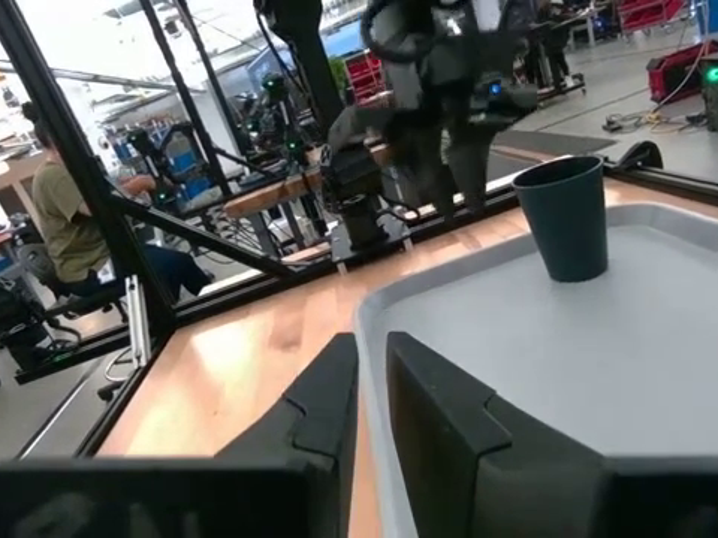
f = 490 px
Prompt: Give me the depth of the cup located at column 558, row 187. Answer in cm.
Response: 45.6cm from the camera.

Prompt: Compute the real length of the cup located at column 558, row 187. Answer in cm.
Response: I'd say 12.6cm.

